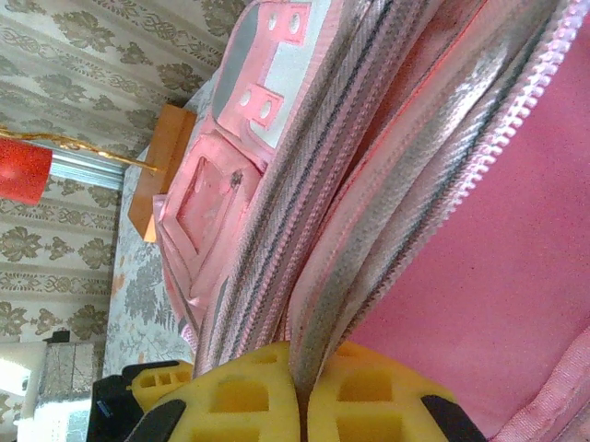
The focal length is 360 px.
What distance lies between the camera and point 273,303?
84mm

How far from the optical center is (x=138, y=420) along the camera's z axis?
9.78 inches

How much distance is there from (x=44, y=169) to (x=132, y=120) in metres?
0.219

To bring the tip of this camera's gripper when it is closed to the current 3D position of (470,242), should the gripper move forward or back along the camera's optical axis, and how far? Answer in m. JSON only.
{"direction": "forward", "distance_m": 0.080}

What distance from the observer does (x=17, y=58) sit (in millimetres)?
518

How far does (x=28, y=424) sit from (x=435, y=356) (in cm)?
19.6

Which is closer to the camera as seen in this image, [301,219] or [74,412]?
[301,219]

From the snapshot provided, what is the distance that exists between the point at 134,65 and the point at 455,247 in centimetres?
55.1

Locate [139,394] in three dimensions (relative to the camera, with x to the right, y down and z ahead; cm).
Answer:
(-10.7, 11.8, 24.1)

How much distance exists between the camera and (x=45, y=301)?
26.58 inches

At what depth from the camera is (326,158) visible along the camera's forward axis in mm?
77

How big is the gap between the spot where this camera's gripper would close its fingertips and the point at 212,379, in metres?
0.030

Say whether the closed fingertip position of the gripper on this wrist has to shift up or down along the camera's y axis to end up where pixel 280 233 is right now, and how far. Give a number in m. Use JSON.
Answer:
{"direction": "up", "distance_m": 0.033}

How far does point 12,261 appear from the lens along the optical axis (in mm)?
659

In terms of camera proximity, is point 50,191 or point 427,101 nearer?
point 427,101

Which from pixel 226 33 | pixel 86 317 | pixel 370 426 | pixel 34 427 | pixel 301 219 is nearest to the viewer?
pixel 370 426

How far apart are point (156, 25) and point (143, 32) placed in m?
0.024

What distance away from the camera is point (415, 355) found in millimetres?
163

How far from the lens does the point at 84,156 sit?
763 mm

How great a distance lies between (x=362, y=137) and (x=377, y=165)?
0.013 meters

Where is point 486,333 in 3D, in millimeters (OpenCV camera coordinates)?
(86, 52, 164)

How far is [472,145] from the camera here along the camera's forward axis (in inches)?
2.40

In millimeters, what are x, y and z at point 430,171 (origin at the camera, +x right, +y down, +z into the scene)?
(23, -9, 63)

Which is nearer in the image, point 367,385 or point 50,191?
point 367,385

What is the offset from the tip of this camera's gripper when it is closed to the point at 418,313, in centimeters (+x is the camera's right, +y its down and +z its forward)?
(5.5, 0.7, 7.3)

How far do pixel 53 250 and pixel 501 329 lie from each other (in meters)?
0.795

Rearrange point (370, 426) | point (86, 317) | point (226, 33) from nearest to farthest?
1. point (370, 426)
2. point (226, 33)
3. point (86, 317)
